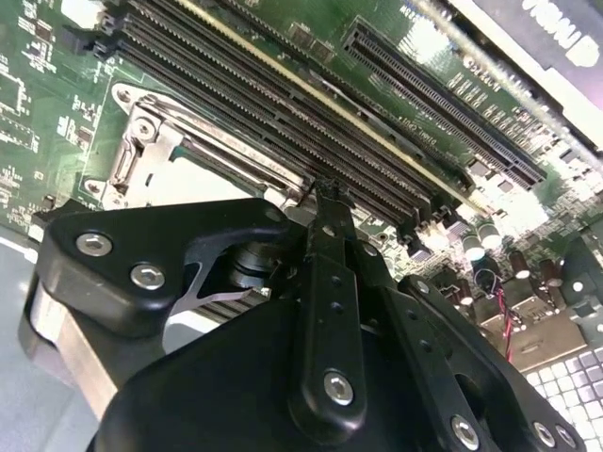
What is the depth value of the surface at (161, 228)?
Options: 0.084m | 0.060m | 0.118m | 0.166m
0.084m
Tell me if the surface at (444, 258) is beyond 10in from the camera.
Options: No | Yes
No
